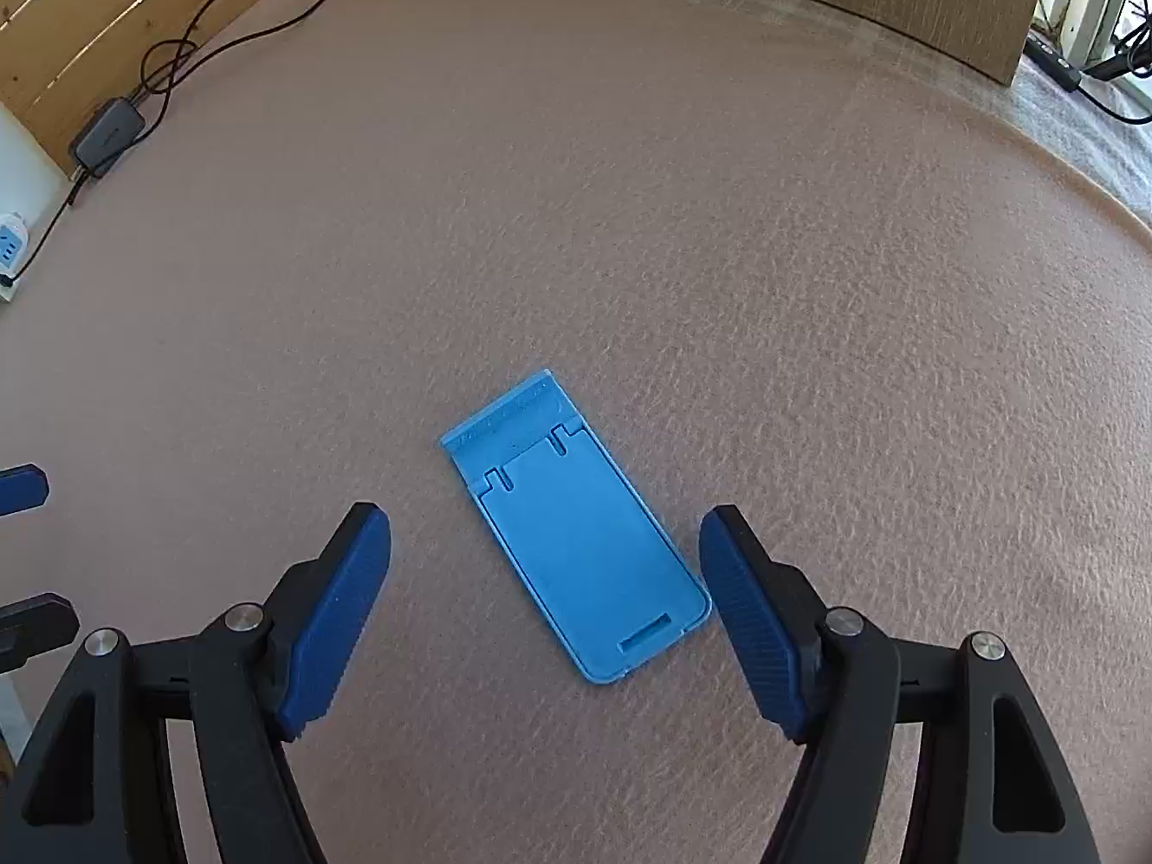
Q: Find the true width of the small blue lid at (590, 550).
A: roughly 3.6 cm
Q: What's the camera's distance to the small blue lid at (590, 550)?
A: Roughly 12.6 cm from the viewpoint.
